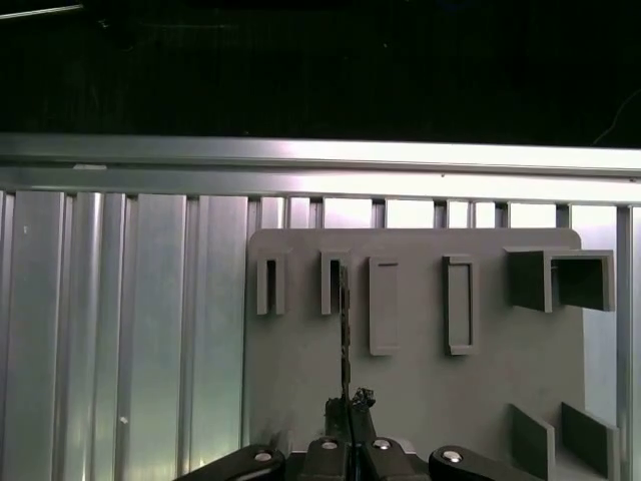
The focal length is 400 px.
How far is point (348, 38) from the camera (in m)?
1.065
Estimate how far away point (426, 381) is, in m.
0.244
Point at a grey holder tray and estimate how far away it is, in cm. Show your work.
Location: (466, 318)
Endpoints: (245, 355), (583, 355)
Span in pixels = 583 - 245 = 338 px
Actual span ≈ 21.0 cm
Depth = focal length · actual span / span in pixels = 400 · 21.0 / 338 = 24.9 cm
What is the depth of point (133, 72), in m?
1.056
